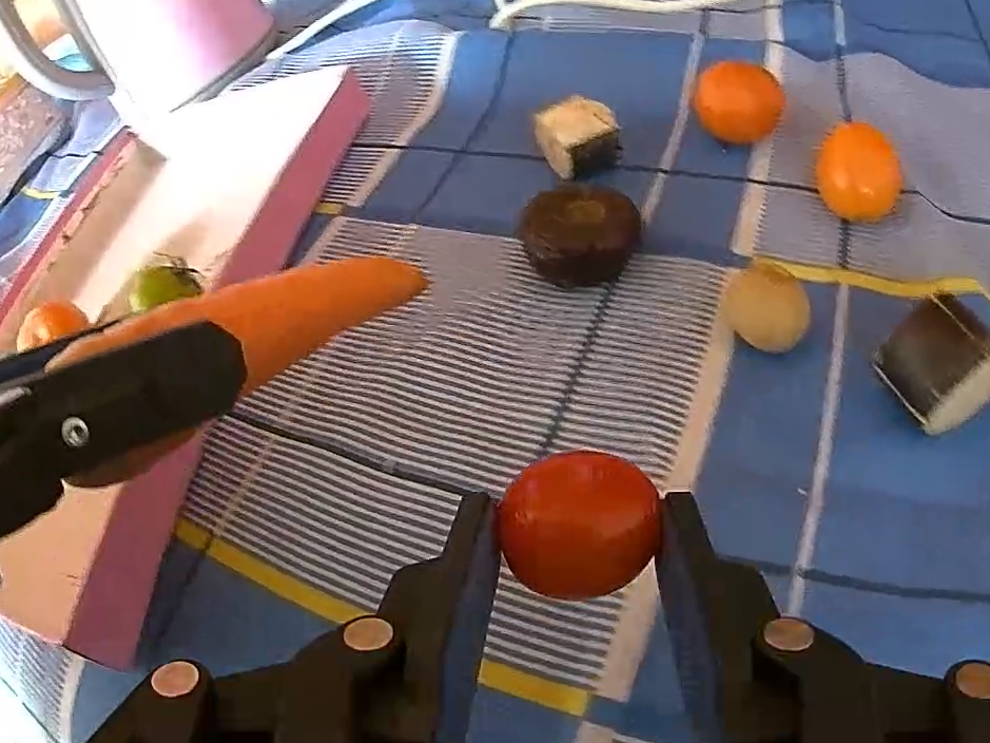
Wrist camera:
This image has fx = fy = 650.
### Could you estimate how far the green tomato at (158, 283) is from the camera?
~22.3 cm

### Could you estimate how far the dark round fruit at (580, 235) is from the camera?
~22.0 cm

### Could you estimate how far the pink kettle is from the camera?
~33.6 cm

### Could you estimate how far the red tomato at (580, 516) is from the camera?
~11.0 cm

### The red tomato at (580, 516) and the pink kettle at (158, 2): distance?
~45.0 cm

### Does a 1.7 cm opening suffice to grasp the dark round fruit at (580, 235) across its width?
no

